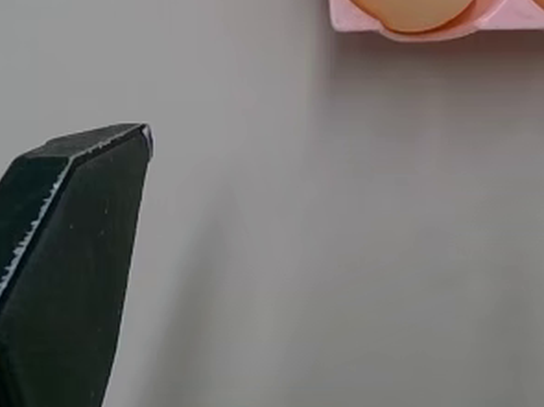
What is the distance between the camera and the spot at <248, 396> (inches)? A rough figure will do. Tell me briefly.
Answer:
Around 7 in.
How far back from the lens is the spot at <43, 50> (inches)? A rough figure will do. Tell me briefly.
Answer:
That's 7 in.
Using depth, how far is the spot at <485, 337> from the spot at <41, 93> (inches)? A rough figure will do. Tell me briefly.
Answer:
Somewhere around 5 in.
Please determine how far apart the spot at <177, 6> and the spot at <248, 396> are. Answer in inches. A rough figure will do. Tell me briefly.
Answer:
Around 4 in, point to point.
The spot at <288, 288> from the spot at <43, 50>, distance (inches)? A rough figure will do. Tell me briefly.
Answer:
About 3 in apart.
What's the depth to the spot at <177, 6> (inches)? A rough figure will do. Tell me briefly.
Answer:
About 7 in from the camera.
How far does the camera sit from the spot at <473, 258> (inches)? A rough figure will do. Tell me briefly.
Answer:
It's about 7 in away.
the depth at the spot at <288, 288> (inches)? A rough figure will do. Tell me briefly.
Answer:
7 in, roughly.
